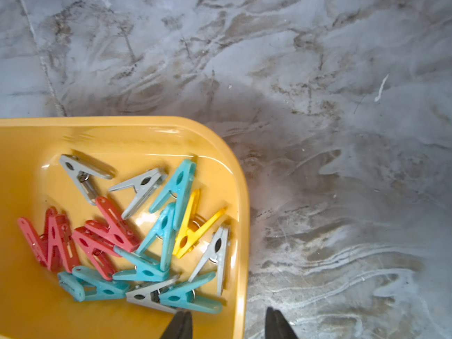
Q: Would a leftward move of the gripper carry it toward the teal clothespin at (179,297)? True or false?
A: true
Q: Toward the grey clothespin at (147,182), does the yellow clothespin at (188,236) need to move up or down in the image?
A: up
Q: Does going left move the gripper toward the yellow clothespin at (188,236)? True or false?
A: true
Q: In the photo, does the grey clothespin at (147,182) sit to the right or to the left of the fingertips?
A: left
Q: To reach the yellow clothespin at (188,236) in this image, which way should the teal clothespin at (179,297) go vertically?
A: up
